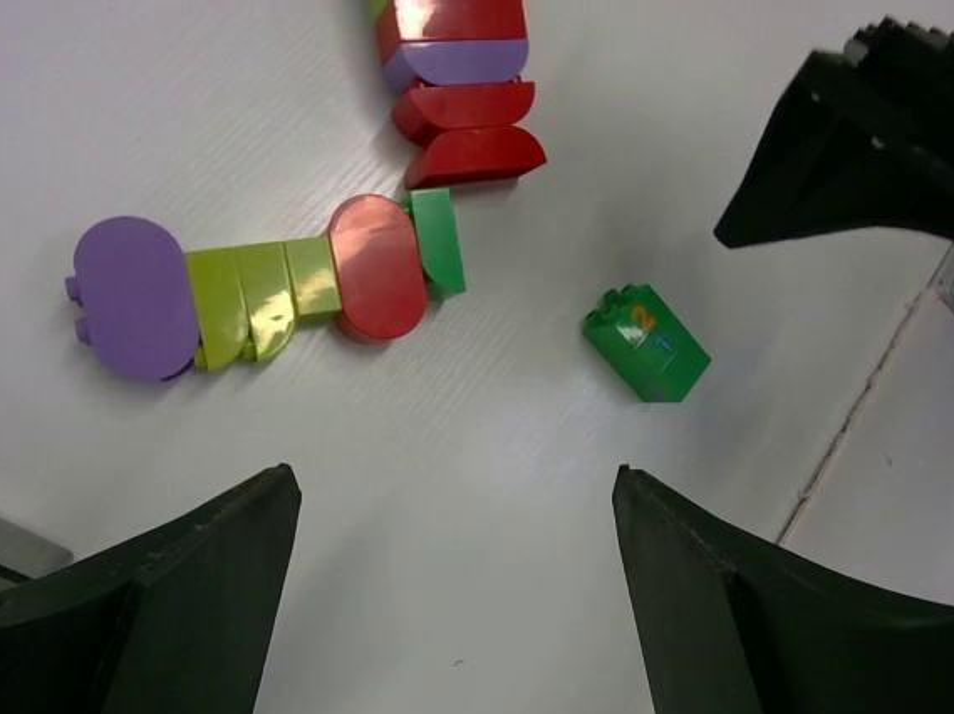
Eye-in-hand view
Any idea how wide the loose green brick @ (648,344) is? Tell me briefly.
=> Around 1.7 inches across.
Along whichever side is longest, how long is the loose green brick @ (648,344)? Tell me briefly.
=> Best guess, 2.7 inches.
Guess how far the loose green brick @ (648,344) is from the lens. Tell me briefly.
=> Around 13.3 inches.
